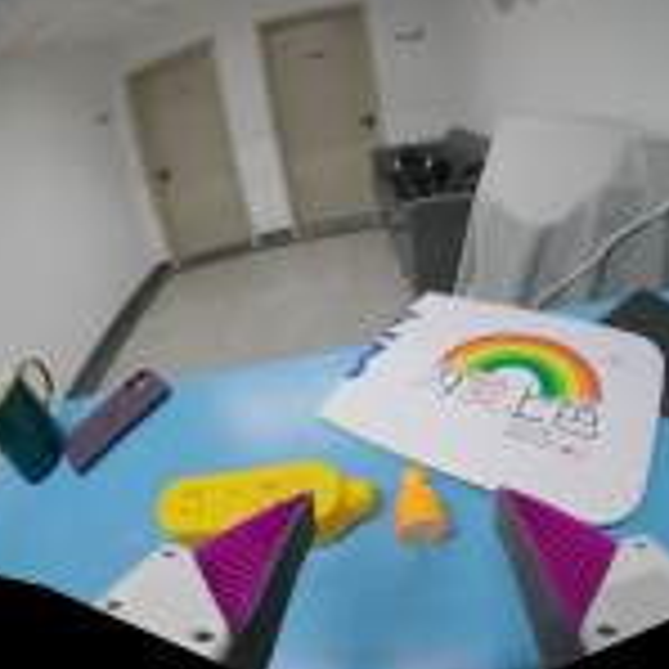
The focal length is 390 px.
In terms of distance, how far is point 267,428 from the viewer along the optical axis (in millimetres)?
367

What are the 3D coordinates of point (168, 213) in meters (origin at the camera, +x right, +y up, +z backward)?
(-1.669, 1.177, -3.495)

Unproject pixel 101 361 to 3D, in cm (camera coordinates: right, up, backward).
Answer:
(-164.5, -17.1, -237.2)

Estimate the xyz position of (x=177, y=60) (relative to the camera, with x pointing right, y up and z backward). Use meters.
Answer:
(-1.580, 2.502, -2.719)

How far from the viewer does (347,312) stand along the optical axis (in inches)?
88.26

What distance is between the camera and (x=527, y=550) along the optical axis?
0.096 metres

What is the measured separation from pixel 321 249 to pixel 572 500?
10.112 ft

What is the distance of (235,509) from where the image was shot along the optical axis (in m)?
0.255

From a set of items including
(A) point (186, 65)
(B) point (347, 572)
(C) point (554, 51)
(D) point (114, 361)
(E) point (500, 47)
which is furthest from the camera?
(A) point (186, 65)

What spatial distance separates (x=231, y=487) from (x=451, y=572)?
16.8 cm

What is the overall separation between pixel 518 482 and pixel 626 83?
4.878 feet

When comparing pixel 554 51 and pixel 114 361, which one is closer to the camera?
pixel 554 51

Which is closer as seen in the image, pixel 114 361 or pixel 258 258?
pixel 114 361

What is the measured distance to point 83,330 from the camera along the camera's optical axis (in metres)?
2.304

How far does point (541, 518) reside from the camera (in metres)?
0.111

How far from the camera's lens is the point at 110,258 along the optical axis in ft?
9.123

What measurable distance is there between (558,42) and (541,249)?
1429mm

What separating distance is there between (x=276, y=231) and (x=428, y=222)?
2.256 metres

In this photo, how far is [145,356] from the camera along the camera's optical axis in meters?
2.367

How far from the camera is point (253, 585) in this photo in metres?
0.091

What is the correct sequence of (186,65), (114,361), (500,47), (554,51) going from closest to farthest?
(554,51) < (500,47) < (114,361) < (186,65)

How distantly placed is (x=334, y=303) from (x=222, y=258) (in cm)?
167.8

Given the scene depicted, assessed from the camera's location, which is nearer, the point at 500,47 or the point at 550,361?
the point at 550,361
